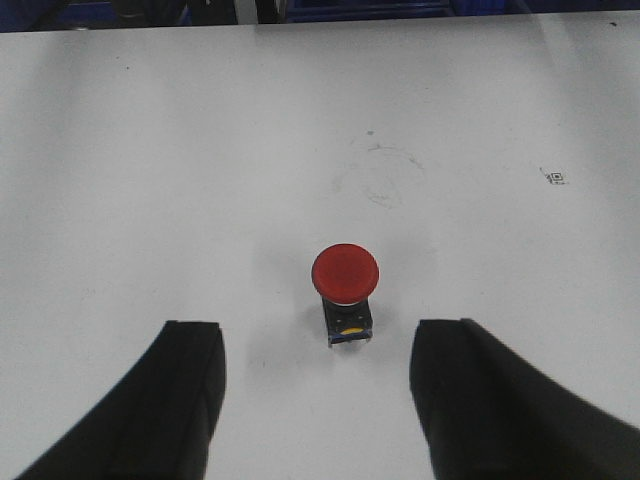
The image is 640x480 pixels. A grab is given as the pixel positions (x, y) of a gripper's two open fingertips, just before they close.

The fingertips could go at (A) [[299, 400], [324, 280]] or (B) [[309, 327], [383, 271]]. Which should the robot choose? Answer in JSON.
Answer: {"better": "B", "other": "finger_hits_object"}

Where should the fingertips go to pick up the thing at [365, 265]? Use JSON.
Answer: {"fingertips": [[294, 288], [392, 298]]}

